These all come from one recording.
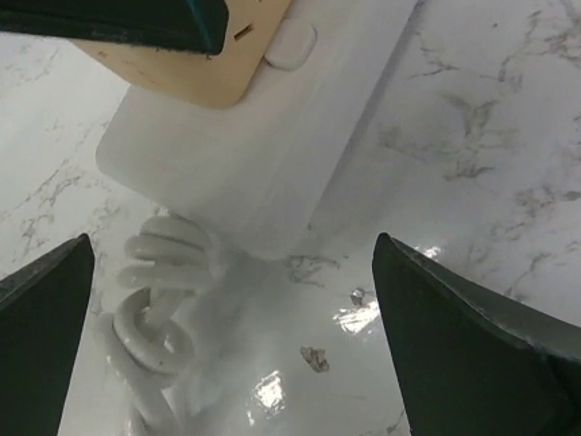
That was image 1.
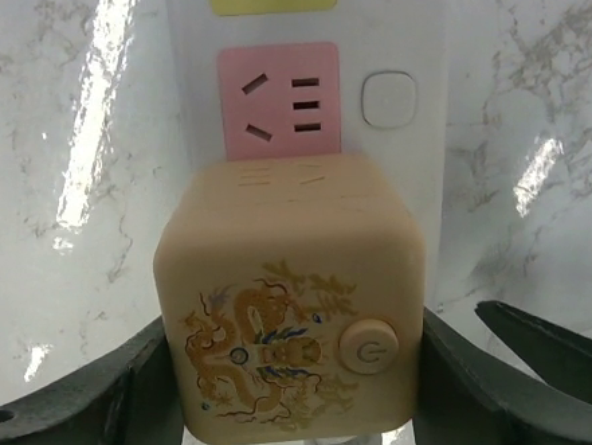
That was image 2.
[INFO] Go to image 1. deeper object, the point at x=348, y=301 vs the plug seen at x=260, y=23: point at x=348, y=301
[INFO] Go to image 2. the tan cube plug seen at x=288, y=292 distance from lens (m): 0.107
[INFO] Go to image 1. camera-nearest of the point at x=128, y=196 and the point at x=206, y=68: point at x=206, y=68
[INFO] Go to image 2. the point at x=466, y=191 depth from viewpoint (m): 0.214
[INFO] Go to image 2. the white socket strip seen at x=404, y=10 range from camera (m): 0.146
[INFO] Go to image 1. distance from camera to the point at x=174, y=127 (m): 0.164
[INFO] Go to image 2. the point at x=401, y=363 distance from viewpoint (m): 0.115
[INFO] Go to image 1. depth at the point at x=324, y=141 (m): 0.158
